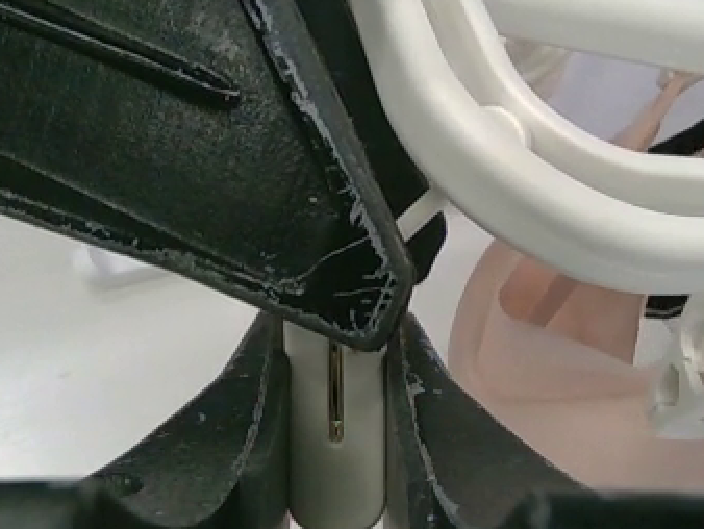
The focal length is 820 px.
est. distance the clip at (334, 475) to point (317, 488) (metres) = 0.003
estimated 3D distance, point (680, 232) to point (544, 21) (metres) = 0.051
which farther point (544, 21) or point (680, 232) = point (544, 21)
depth reading for the clip at (334, 475) (metres) = 0.120
point (330, 342) camera distance (metres) = 0.121
